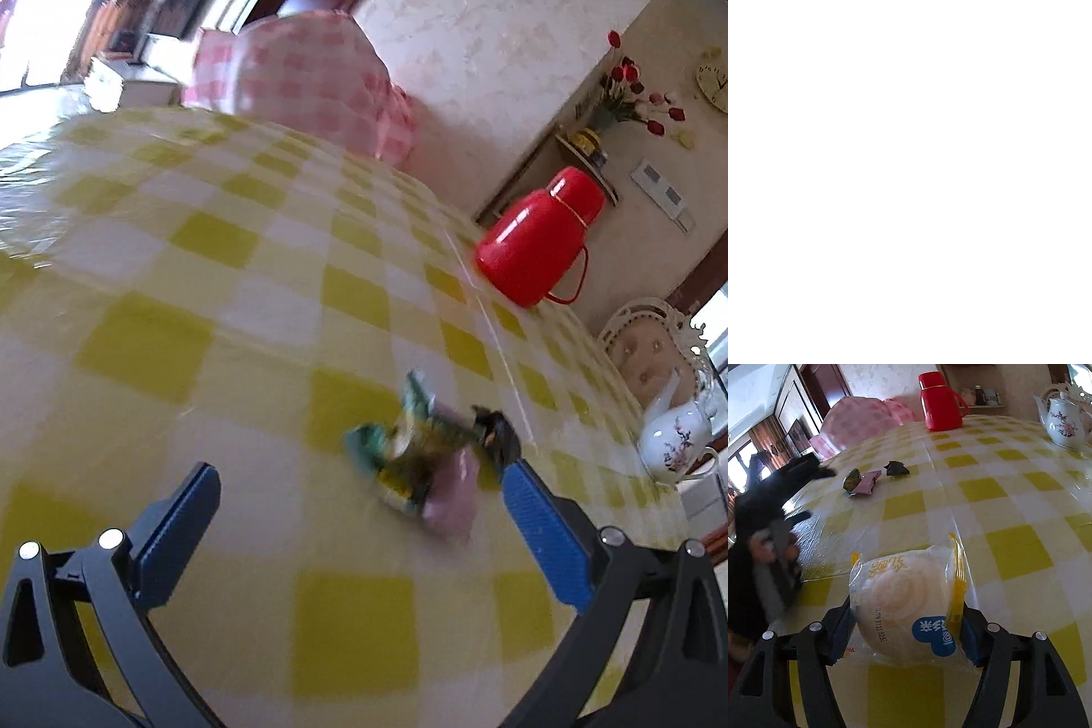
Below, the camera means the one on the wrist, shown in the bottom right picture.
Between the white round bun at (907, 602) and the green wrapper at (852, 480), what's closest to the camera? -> white round bun
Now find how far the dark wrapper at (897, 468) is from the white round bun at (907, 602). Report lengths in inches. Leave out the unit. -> 10.6
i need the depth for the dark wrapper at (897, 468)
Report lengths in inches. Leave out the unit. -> 11.5
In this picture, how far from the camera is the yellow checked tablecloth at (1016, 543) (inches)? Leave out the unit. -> 5.7
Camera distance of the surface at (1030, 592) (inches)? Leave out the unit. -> 4.3
